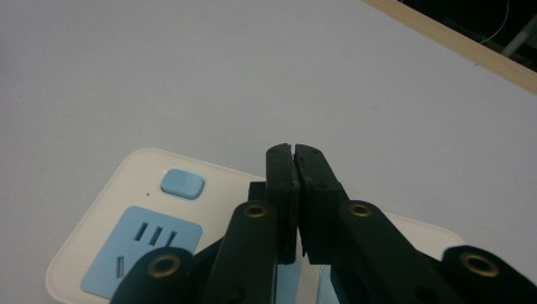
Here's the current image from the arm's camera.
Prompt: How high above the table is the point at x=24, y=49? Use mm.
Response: 0 mm

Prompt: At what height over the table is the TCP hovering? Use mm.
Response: 49 mm

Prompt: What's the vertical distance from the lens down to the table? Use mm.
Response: 142 mm

